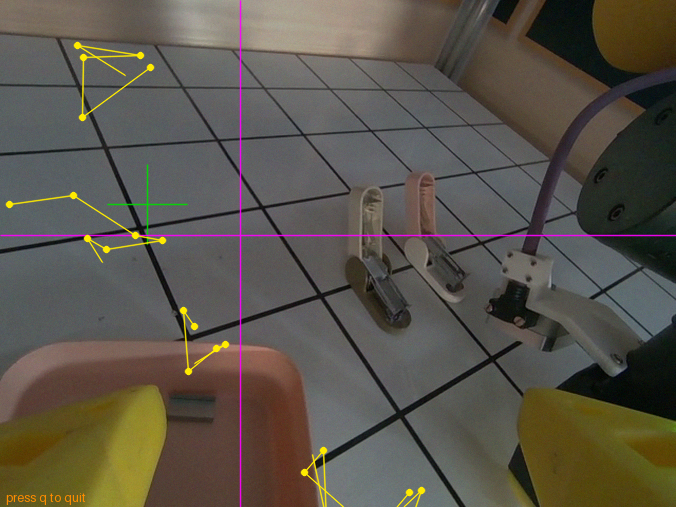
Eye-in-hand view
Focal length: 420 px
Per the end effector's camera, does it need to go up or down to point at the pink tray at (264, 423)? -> down
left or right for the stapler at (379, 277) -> right
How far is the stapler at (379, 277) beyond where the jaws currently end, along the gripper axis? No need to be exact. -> 0.21 metres
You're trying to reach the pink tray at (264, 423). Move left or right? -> left
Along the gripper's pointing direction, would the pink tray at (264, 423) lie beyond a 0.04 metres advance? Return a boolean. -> true
